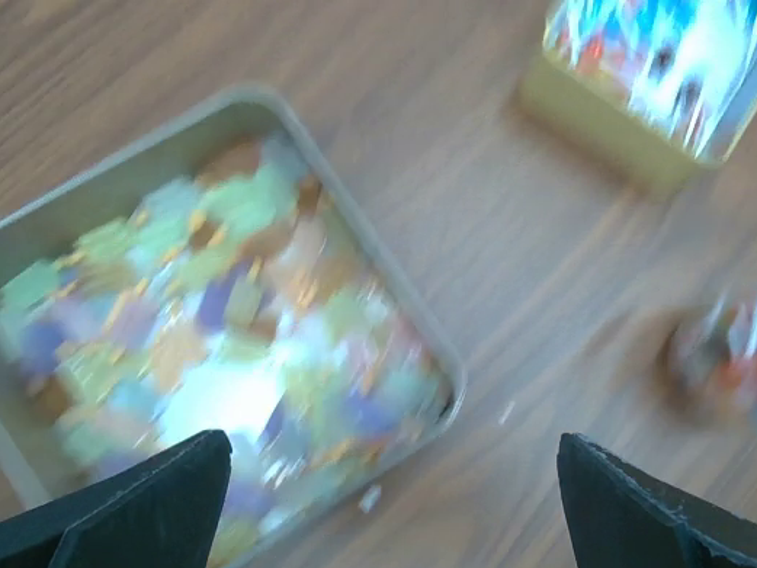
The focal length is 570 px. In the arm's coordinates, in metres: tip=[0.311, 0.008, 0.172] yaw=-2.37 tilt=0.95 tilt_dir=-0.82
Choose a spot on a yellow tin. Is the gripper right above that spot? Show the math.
Yellow tin: pixel (648, 87)
Where the gripper would land: (398, 430)
Offset right in the picture: about 0.142 m
Offset up in the picture: about 0.194 m
Picture right, in the arm's axes = (cos(yaw), sin(yaw)) = (cos(-2.37), sin(-2.37)) = (-0.717, -0.697)
Picture up, in the arm's axes = (-sin(yaw), cos(yaw)) = (0.697, -0.717)
Move = offset right * picture right + offset up * picture up = 0.142 * (-0.717, -0.697) + 0.194 * (0.697, -0.717) = (0.033, -0.238) m
Goal = tip + move = (0.311, 0.008) + (0.033, -0.238) = (0.344, -0.230) m
Length of the move = sqrt(0.033^2 + (-0.238)^2) = 0.240 m
Lined up (within 0.02 m)? 0.240 >= 0.02, so no
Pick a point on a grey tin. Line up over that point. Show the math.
Grey tin: pixel (98, 177)
Where the gripper would land: (398, 430)
Offset right in the picture: about -0.146 m
Offset up in the picture: about 0.121 m
Picture right, in the arm's axes = (cos(yaw), sin(yaw)) = (cos(-2.37), sin(-2.37)) = (-0.717, -0.697)
Picture up, in the arm's axes = (-sin(yaw), cos(yaw)) = (0.697, -0.717)
Move = offset right * picture right + offset up * picture up = -0.146 * (-0.717, -0.697) + 0.121 * (0.697, -0.717) = (0.189, 0.015) m
Goal = tip + move = (0.311, 0.008) + (0.189, 0.015) = (0.500, 0.023) m
Length of the move = sqrt(0.189^2 + 0.015^2) = 0.190 m
Lined up before moving (within 0.02 m)? 0.190 >= 0.02, so no
